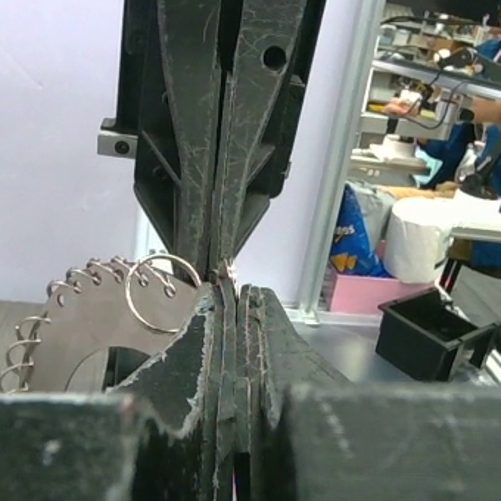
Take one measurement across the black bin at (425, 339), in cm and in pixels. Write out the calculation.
Physical size ≈ 16.2 cm
Edges: (381, 308), (481, 366)
Apparent size = sqrt((481 - 381)^2 + (366 - 308)^2) = 116 px
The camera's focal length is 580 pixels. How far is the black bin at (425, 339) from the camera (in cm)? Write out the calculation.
Distance from the camera = focal length * physical size / apparent size = 580 * 16.2 / 116 = 81.0 cm
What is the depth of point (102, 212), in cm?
83.0
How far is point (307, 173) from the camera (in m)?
0.860
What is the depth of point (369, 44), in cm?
78.7
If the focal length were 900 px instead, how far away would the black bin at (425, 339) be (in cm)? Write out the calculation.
Distance from the camera = focal length * physical size / apparent size = 900 * 16.2 / 116 = 125.7 cm
